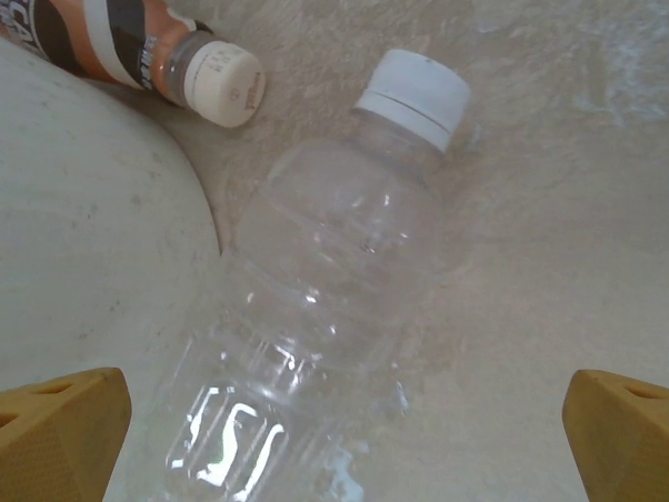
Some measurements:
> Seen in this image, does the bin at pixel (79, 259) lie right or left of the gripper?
Left.
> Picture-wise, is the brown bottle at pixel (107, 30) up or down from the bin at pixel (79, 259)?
Up.
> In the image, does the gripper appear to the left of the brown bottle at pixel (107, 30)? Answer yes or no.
No.
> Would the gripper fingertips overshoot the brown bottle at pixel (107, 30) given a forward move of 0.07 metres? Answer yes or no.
No.
